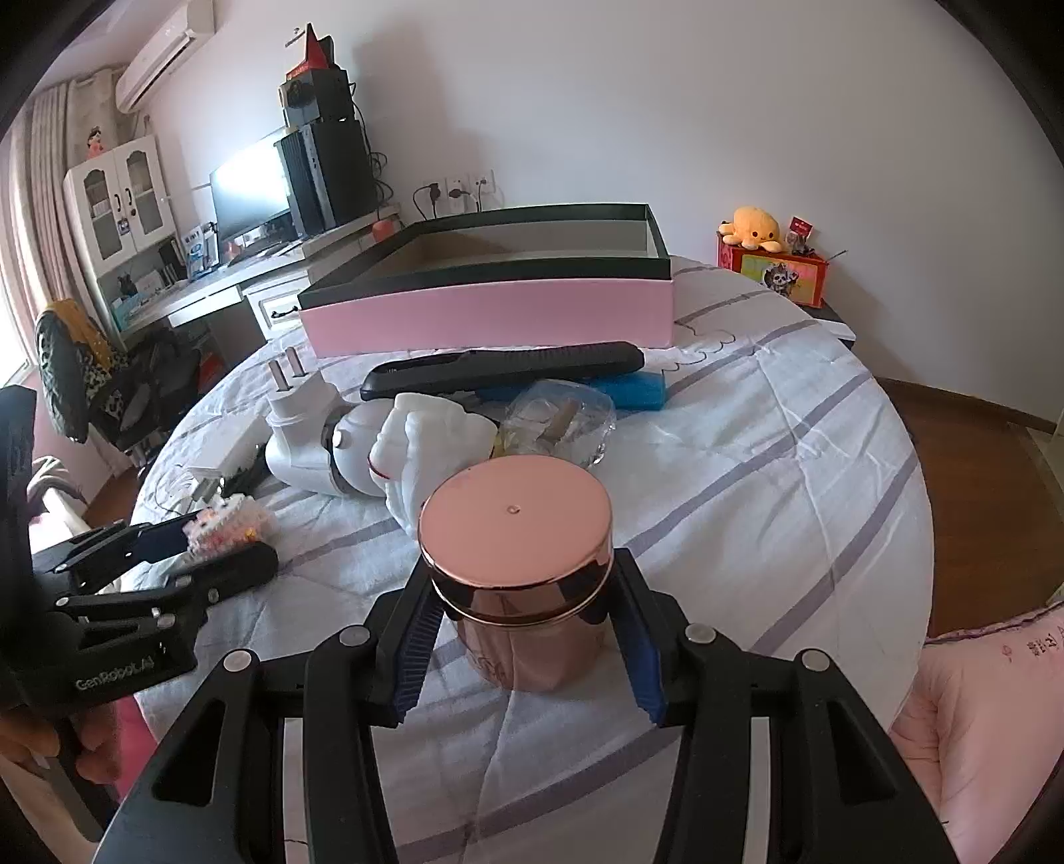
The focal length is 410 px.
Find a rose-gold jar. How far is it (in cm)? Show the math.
Position in the image: (515, 538)
Endpoints: (433, 573), (608, 573)
Size in pixels = 608 - 433 = 175 px
Real size ~ 3.9 cm
Distance from the camera = focal length * real size / size in pixels = 410 * 3.9 / 175 = 9.1 cm
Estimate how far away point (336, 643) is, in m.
0.070
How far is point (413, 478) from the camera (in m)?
0.137
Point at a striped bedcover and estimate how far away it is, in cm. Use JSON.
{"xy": [770, 499], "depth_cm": 14.4}
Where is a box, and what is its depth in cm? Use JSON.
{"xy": [563, 274], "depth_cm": 22.8}
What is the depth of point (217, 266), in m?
1.438
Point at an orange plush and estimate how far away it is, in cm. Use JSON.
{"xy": [751, 226], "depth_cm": 88.4}
